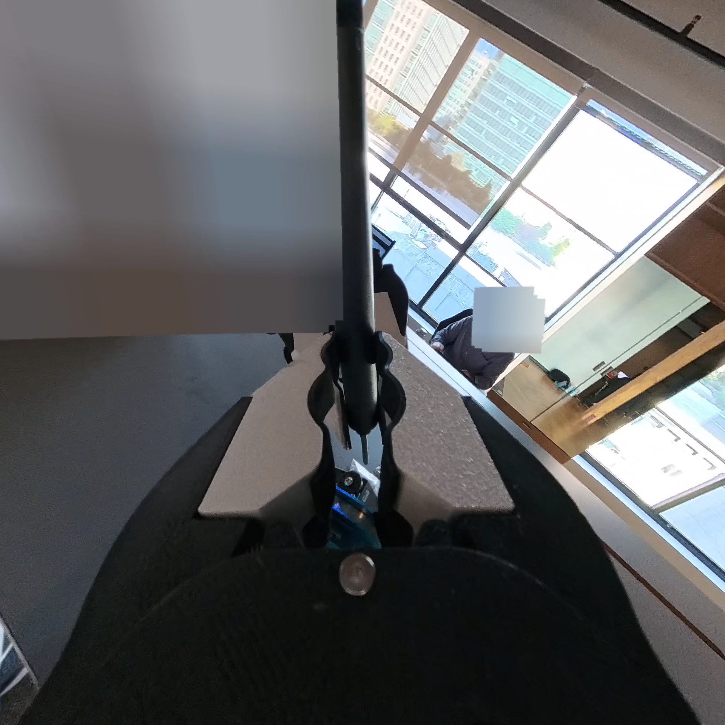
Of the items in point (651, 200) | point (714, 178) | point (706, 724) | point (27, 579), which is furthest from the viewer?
point (651, 200)

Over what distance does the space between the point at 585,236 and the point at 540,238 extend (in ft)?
1.25

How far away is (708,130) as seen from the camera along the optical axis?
218.1 centimetres

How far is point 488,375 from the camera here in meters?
2.24

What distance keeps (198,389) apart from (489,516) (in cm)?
33.5

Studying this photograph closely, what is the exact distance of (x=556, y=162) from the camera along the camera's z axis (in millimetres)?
2852

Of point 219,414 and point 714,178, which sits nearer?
point 219,414

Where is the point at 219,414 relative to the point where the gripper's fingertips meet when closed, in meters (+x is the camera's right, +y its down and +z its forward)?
(-0.149, 0.068, 0.167)

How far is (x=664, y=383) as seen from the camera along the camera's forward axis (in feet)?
9.49

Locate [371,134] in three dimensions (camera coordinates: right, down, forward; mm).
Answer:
(108, -2662, 3553)

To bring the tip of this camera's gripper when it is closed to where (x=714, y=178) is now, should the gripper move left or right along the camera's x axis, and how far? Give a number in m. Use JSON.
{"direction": "right", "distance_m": 2.577}

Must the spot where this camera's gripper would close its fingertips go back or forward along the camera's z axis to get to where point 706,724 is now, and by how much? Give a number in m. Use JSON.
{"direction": "forward", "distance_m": 0.228}

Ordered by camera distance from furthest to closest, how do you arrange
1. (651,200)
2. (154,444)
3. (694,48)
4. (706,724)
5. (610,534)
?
1. (651,200)
2. (694,48)
3. (610,534)
4. (706,724)
5. (154,444)

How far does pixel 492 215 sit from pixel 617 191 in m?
1.02

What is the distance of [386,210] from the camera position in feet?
12.20

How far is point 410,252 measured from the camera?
3720 millimetres

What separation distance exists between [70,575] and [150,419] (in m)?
0.12

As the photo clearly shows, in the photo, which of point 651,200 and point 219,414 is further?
point 651,200

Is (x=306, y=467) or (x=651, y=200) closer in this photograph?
(x=306, y=467)

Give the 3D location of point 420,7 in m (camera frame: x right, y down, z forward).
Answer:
(0.577, -3.510, 3.010)

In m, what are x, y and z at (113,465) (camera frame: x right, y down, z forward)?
(-0.194, 0.080, 0.238)

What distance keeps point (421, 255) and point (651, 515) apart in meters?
3.77

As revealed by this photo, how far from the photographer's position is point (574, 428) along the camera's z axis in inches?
109.90

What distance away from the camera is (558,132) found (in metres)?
2.77

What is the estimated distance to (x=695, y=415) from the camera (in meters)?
2.87

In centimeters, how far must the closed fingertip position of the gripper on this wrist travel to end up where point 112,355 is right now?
28.8

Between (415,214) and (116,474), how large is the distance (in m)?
3.84
